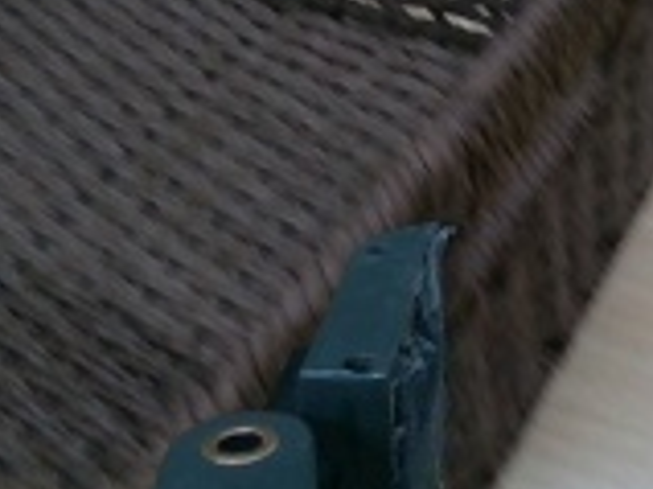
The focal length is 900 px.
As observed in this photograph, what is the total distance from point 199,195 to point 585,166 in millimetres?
150

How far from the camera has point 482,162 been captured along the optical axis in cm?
16.9

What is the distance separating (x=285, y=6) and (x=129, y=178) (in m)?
0.104

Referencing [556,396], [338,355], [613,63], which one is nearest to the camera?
[338,355]

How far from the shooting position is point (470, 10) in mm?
327

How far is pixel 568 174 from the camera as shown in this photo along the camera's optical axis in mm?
216

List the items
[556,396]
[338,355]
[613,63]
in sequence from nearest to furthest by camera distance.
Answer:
[338,355]
[613,63]
[556,396]

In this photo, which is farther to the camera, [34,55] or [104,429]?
[34,55]

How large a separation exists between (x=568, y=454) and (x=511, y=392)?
1.17 inches

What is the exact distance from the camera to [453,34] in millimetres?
340

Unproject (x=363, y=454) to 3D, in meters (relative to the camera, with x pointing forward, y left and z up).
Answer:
(0.073, -0.003, -0.017)

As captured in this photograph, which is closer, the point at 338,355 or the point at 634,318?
the point at 338,355

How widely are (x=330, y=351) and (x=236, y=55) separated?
1.019 feet

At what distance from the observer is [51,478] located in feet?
0.881

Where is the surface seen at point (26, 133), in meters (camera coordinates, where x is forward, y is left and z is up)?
(0.369, 0.111, 0.042)

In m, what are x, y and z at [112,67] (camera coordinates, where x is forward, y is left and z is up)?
(0.384, 0.083, 0.072)

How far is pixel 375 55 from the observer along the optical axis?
355mm

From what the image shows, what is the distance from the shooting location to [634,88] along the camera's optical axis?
239mm

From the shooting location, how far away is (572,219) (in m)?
0.230

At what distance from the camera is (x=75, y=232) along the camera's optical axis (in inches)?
12.91

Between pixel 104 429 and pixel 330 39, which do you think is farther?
pixel 330 39

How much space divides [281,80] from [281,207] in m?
0.068

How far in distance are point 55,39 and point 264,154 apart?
12.8 cm
